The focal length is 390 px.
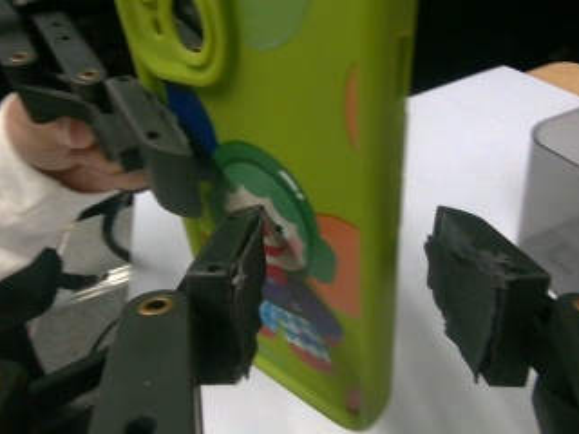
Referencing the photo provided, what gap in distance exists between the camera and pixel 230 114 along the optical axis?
0.304ft

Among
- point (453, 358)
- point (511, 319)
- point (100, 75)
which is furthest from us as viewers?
point (453, 358)

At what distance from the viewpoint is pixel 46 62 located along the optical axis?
135 mm

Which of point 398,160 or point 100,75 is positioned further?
point 100,75

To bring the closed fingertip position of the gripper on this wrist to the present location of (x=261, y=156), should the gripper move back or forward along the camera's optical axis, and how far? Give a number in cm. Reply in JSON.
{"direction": "back", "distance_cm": 2.0}

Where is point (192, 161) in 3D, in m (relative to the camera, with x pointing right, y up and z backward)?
(-0.023, 0.013, -0.094)

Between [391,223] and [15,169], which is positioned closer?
[391,223]

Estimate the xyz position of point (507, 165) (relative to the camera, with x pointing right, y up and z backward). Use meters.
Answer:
(0.205, 0.048, -0.358)

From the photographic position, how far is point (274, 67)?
0.252 feet

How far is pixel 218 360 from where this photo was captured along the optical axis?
7.2cm

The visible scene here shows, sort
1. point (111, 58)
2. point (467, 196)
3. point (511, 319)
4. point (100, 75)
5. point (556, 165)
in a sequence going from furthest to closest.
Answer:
1. point (467, 196)
2. point (556, 165)
3. point (111, 58)
4. point (100, 75)
5. point (511, 319)

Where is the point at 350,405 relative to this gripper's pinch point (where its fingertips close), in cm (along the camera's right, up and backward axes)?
(0.4, -5.1, -0.7)

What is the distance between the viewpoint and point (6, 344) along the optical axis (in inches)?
14.59

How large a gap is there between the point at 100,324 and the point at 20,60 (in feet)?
4.311

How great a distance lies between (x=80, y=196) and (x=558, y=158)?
0.878 feet

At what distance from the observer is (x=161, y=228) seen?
0.415 metres

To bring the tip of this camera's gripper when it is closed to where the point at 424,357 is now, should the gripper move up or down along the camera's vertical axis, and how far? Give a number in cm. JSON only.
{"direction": "down", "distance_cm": 8.1}

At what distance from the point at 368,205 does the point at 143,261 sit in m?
0.346

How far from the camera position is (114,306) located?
1321 mm

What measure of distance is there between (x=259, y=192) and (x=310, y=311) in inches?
1.43

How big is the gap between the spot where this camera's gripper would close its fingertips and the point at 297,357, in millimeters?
44

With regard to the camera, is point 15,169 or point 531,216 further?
point 531,216

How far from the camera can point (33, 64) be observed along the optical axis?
125 millimetres

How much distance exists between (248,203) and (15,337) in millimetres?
386

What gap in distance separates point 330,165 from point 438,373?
0.202 m

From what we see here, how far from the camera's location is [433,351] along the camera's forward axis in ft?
0.793

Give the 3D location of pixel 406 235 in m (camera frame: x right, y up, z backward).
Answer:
(0.097, -0.016, -0.322)
